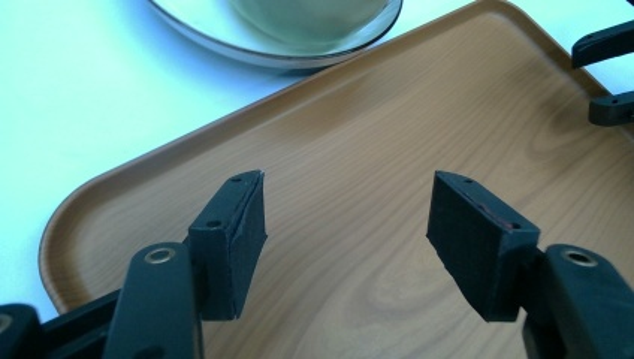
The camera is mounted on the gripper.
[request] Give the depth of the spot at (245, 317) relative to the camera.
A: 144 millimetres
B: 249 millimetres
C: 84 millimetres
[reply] A
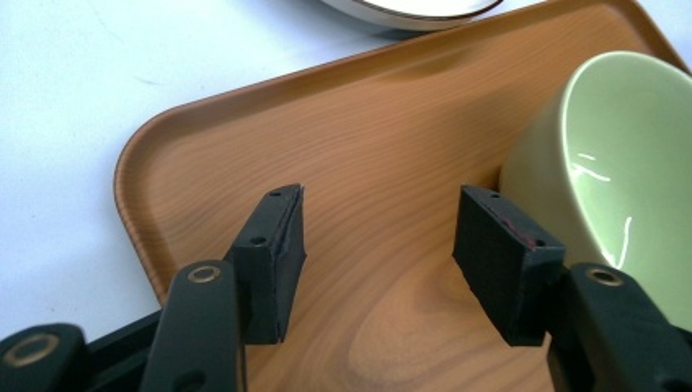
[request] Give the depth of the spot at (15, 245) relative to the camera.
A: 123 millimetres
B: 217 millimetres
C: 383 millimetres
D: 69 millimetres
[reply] A
